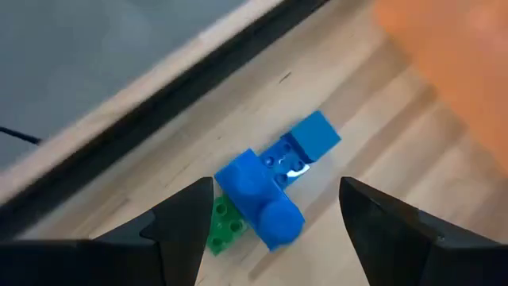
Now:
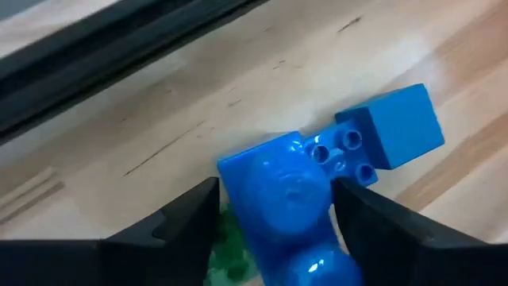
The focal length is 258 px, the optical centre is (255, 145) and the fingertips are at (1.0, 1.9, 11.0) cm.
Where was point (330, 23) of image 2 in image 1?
[272, 80]
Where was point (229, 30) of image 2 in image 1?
[212, 97]
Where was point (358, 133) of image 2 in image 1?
[288, 144]
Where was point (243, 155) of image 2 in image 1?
[226, 164]
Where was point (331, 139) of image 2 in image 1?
[274, 150]
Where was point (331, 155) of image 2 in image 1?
[275, 160]
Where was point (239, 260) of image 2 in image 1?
[235, 220]
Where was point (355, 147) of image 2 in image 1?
[289, 151]
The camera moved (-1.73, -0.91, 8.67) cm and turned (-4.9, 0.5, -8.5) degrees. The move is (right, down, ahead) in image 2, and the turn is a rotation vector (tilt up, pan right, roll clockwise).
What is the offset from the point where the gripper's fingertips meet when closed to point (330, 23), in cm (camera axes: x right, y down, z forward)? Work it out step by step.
Match in image 1: (272, 80)
Lens distortion: small
Corrected for the turn = (272, 80) rotated by (4.9, -0.5, 8.5) degrees = (281, 59)
Shift in x = 281 - 330 = -49 px
Pixels from centre = 281 - 255 = 26 px
Depth = (focal length · move right - pixels from centre · move ahead) / shift = (258 · (-1.73) - 26 · 8.67) / (-49) = (-446.34 - 225.42) / (-49) = -671.76 / (-49) = 13.7 cm
Right of the camera = (x - centre x) · depth / focal length = (330 - 255) · 13.7 / 258 = 4.0 cm
Down from the camera = (y - centre y) · depth / focal length = (23 - 145) · 13.7 / 258 = -6.5 cm
From the fingertips = (right, down, depth) - fingertips = (4.0, -6.5, 13.7) - (1.0, 1.9, 11.0) = (3.0, -8.4, 2.7) cm
Would the fingertips close on that exact spot? no
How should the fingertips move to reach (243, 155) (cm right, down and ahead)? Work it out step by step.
Match in image 1: (226, 164)
Lens distortion: small
Corrected for the turn = (226, 164) rotated by (4.9, -0.5, 8.5) degrees = (223, 137)
Shift in x = 223 - 243 = -20 px
Pixels from centre = 223 - 255 = -32 px
Depth = (focal length · move right - pixels from centre · move ahead) / shift = (258 · (-1.73) - (-32) · 8.67) / (-20) = (-446.34 - (-277.44)) / (-20) = -168.9 / (-20) = 8.4 cm
Right of the camera = (x - centre x) · depth / focal length = (243 - 255) · 8.4 / 258 = -0.4 cm
Down from the camera = (y - centre y) · depth / focal length = (155 - 145) · 8.4 / 258 = 0.3 cm
From the fingertips = (right, down, depth) - fingertips = (-0.4, 0.3, 8.4) - (1.0, 1.9, 11.0) = (-1.4, -1.6, -2.6) cm
Would the fingertips close on that exact spot? no
